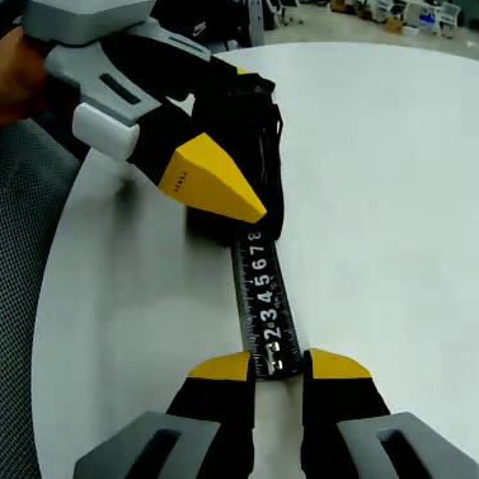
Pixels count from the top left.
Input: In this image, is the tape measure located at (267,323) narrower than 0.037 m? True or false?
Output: True
